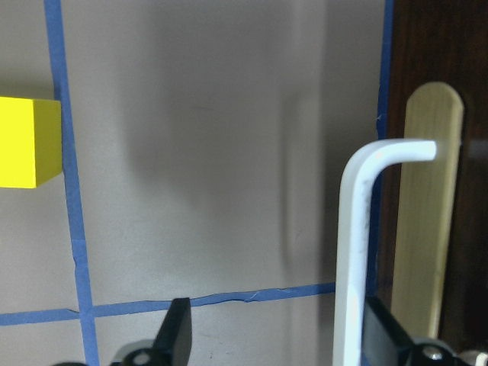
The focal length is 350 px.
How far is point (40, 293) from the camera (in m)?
0.266
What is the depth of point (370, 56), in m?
0.278
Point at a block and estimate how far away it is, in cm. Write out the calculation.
Pixel: (31, 162)
Endpoints: (30, 99), (30, 187)
Size in the image = 187 - 99 = 88 px
Physical size ~ 5.0 cm
Distance from the camera = focal length * physical size / size in the image = 350 * 5.0 / 88 = 19.9 cm
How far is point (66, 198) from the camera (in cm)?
25.6
